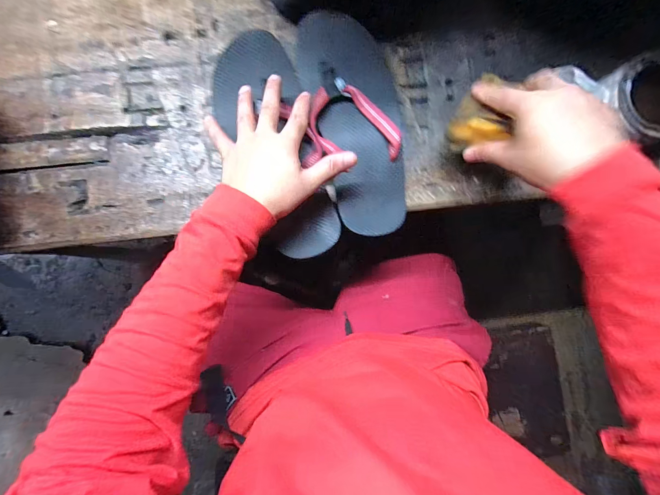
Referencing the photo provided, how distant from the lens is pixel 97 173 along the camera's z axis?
1.256 feet

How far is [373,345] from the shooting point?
0.38 metres

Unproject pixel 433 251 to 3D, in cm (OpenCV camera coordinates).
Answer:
(47.5, 1.6, 136.6)

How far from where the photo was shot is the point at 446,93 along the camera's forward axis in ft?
1.29

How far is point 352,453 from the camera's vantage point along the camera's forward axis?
9.63 inches

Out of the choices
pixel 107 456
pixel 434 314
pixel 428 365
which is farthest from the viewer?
pixel 434 314

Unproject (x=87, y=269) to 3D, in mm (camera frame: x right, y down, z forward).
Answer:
(-827, 73, 1042)

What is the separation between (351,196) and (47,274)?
1.17 meters

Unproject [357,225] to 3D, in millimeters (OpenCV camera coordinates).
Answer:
(34, -27, 368)

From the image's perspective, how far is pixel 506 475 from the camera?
220mm

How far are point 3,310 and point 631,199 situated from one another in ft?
4.97

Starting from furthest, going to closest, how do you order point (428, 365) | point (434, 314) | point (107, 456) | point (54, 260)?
point (54, 260)
point (434, 314)
point (428, 365)
point (107, 456)

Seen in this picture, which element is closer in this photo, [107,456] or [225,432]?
[107,456]

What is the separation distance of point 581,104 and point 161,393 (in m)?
0.40

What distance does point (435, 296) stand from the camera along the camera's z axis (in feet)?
1.53

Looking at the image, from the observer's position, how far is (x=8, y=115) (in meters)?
0.37

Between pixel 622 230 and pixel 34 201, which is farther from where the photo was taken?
pixel 34 201

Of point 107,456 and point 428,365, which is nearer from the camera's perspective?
point 107,456

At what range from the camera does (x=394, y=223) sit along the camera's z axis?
369mm

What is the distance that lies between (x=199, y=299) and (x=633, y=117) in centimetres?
52.7

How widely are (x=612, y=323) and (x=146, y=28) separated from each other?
0.59 metres

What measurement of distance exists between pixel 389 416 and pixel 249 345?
0.24m

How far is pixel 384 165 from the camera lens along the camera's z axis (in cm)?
36.4
